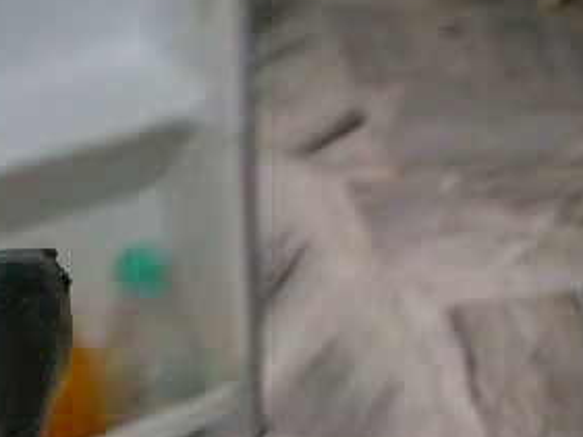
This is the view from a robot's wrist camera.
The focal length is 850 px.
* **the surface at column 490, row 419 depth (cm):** 109
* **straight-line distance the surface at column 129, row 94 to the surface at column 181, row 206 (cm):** 8
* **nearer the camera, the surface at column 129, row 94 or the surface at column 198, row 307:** surface at column 129, row 94
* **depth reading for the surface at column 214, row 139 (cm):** 43
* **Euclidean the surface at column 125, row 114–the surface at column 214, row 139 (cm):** 5
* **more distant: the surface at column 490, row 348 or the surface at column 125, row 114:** surface at column 490, row 348
